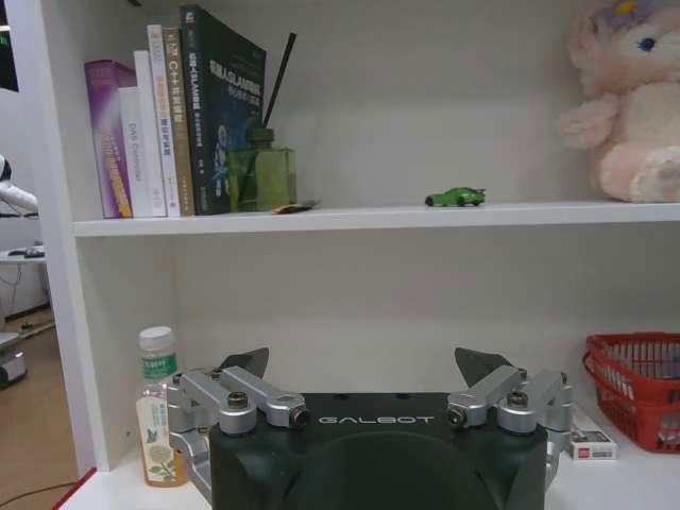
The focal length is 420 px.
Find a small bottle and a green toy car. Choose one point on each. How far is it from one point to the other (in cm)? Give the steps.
Small bottle: at (164, 462), depth: about 53.2 cm
Green toy car: at (459, 197), depth: about 53.5 cm
Gap across the image: about 51.0 cm
Depth gap = 53.5 - 53.2 = 0.3 cm
Straight-line distance = sqrt(gap across the image^2 + depth gap^2) = sqrt(51.0^2 + 0.3^2) = 51.0 cm
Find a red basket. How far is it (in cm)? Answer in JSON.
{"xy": [648, 379], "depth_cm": 54.5}
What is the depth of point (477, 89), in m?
0.667
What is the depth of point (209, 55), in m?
0.540
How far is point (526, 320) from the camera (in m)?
0.723
